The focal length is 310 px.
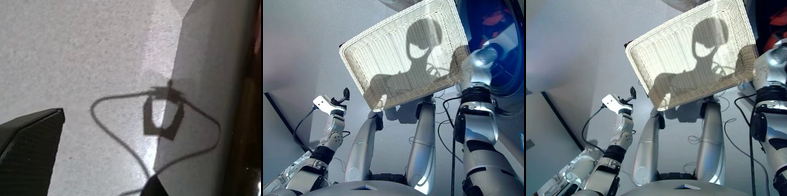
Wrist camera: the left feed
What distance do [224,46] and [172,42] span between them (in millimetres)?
291

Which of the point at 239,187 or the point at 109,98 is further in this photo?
the point at 109,98

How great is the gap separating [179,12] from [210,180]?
1.264 feet

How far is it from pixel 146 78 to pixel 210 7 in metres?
0.219

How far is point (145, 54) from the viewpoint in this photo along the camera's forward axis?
53.5 cm

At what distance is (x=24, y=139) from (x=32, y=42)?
0.516 meters

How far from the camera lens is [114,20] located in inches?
21.52

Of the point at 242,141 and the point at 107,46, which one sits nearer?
the point at 242,141

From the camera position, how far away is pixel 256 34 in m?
0.196

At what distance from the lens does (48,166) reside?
100mm

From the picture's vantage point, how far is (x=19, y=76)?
56.4 cm

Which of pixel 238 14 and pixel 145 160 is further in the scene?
pixel 145 160

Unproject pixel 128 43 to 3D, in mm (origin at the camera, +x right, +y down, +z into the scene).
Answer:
(-2, -96, 539)

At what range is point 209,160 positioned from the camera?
0.742 feet

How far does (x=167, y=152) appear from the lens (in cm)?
44.8

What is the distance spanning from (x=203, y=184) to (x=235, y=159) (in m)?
0.047

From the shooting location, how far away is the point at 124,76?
0.536 m

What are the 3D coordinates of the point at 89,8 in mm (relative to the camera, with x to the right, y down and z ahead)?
(-73, -164, 556)

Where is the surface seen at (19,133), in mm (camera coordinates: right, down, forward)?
(-29, 9, 84)

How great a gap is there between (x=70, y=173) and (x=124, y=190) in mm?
98

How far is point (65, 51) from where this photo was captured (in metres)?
0.555
